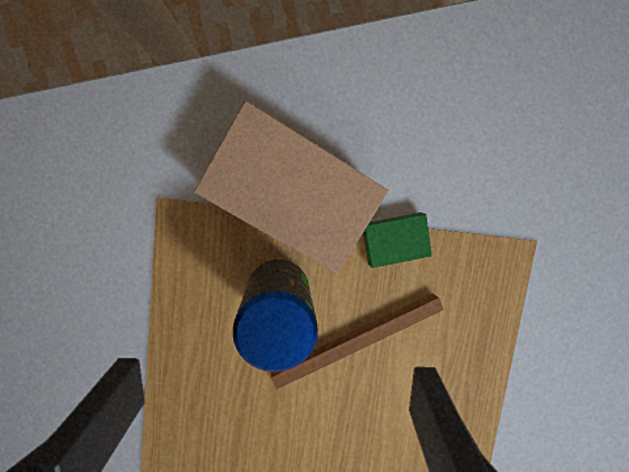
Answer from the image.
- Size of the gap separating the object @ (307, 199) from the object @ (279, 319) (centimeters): 2.1 cm
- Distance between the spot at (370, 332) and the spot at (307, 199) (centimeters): 16.8 cm
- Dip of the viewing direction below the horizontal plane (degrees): 80 degrees
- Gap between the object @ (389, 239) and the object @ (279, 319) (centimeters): 6.9 cm
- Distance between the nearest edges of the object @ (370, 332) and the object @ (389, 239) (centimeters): 4.8 cm
